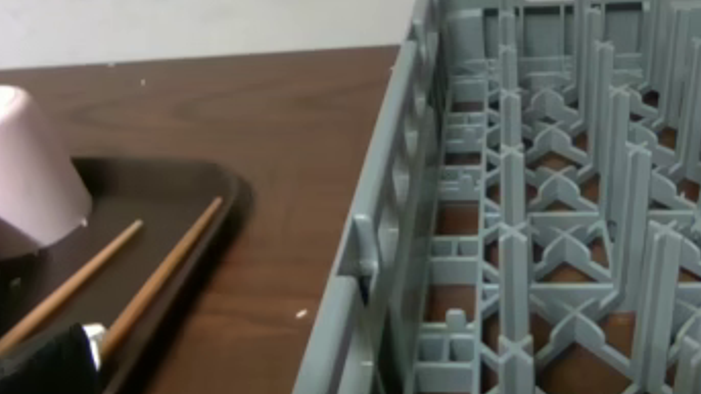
Depth-wise, of the surface at (513, 9) and the surface at (213, 364), the nearer is the surface at (213, 364).
The actual distance between the surface at (113, 23) and the surface at (213, 364) is close to 42 centimeters.
The surface at (520, 286) sits 24 centimeters from the camera.
The 3D distance between the surface at (56, 23) and the surface at (103, 180) comes to 26 centimeters.
Out of the surface at (113, 23) and the surface at (336, 376), the one further from the camera is the surface at (113, 23).
The z-distance from the camera to the surface at (103, 180) is 47 centimeters.
The z-distance from the camera to the surface at (56, 23) is 65 centimeters.
